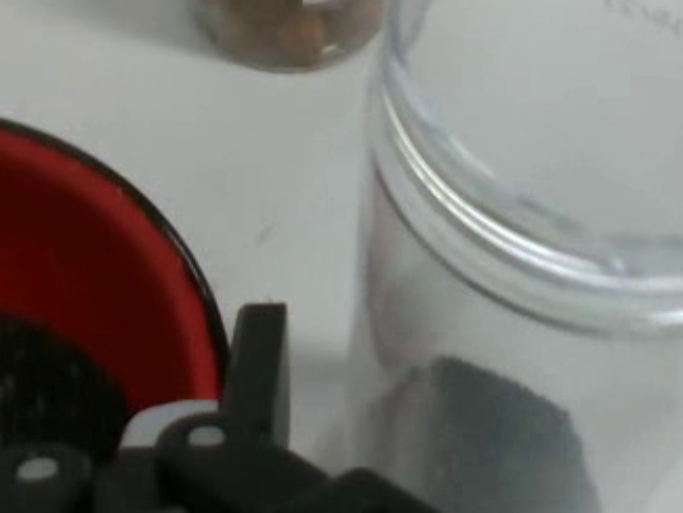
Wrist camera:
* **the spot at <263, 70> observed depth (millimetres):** 371
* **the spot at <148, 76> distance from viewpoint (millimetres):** 370
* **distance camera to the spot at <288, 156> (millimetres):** 357
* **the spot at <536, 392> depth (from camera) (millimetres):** 179
